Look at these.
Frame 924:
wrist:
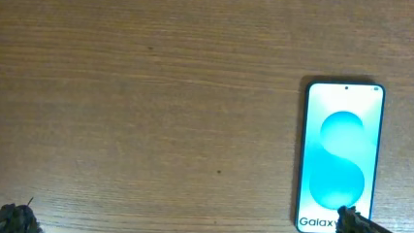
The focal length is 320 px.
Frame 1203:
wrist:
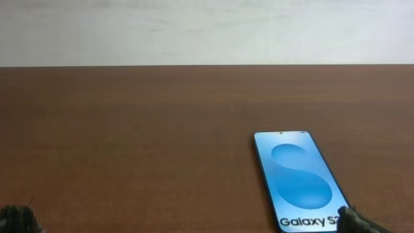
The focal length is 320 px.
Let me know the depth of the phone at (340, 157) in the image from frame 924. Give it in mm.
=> 326
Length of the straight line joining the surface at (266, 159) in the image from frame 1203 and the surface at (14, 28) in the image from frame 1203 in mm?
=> 529
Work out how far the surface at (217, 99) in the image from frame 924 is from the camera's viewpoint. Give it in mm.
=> 325
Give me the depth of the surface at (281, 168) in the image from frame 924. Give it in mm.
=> 335
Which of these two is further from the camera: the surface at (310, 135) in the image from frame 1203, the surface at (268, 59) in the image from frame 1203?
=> surface at (268, 59) in the image from frame 1203
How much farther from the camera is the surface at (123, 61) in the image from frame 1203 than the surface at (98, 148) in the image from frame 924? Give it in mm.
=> 289
